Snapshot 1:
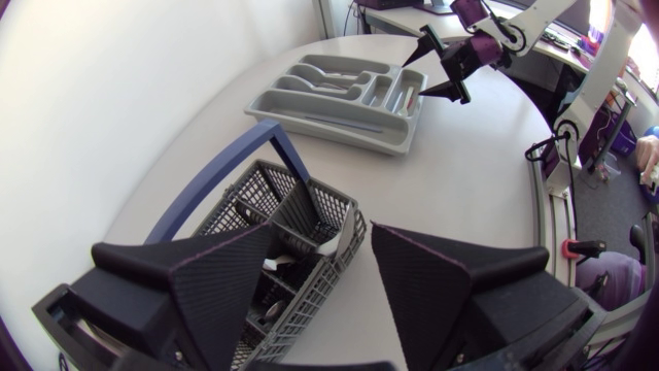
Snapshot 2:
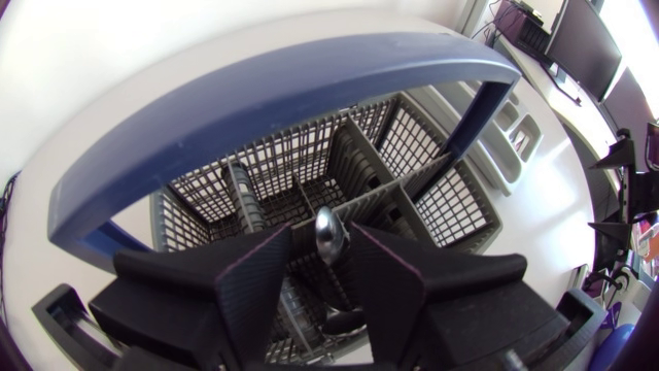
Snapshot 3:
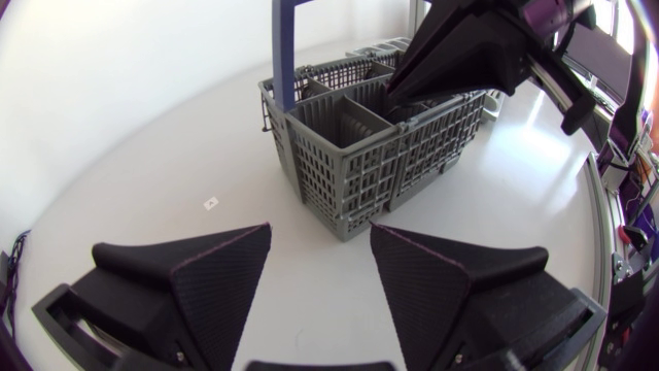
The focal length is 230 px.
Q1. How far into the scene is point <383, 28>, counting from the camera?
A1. 100.0 centimetres

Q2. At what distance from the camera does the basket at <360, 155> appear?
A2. 15.1 centimetres

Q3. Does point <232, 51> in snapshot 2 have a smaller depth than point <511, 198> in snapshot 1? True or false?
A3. false

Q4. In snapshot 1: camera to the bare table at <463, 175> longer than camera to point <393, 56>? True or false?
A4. false

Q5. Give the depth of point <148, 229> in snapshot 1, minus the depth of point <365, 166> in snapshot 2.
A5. 22.7 centimetres

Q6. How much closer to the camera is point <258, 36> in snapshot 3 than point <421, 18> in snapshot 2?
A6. 20.4 centimetres

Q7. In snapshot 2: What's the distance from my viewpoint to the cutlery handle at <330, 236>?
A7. 11.5 centimetres

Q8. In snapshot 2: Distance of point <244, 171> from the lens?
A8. 17.4 centimetres

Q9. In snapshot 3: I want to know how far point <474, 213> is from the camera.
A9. 22.7 centimetres

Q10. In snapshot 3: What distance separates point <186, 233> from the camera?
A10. 23.7 centimetres

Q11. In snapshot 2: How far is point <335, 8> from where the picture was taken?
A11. 58.3 centimetres

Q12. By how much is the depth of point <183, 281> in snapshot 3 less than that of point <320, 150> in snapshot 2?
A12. 16.9 centimetres

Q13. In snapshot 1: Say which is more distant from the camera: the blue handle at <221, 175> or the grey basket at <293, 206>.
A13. the grey basket

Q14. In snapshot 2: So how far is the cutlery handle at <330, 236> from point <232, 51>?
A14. 45.3 centimetres

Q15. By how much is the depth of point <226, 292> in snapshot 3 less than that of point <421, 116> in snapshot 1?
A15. 39.4 centimetres

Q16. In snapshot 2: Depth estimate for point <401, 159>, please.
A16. 22.8 centimetres

